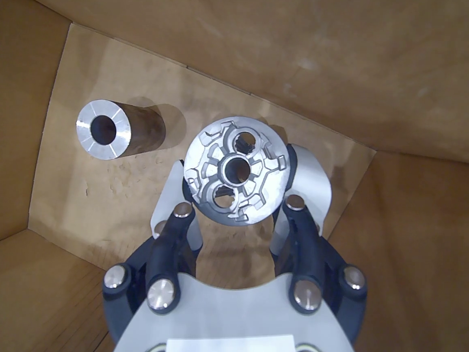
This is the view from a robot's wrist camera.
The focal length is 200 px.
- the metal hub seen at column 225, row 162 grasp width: 2.1 in
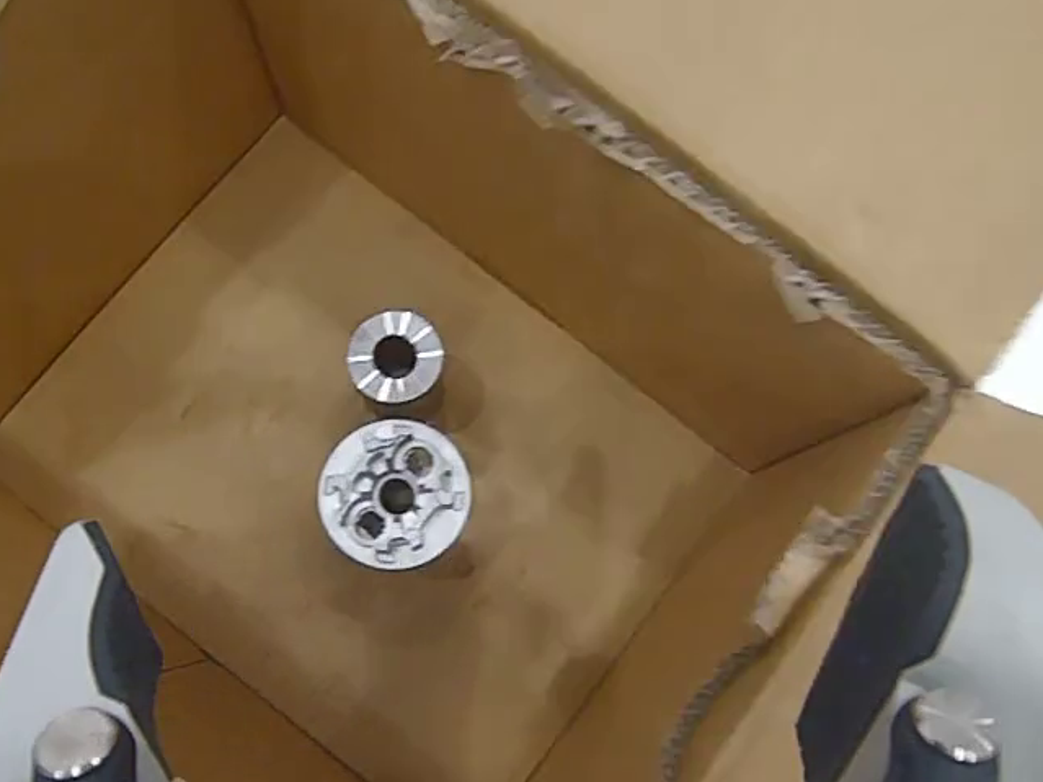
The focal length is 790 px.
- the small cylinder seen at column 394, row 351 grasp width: 1.5 in
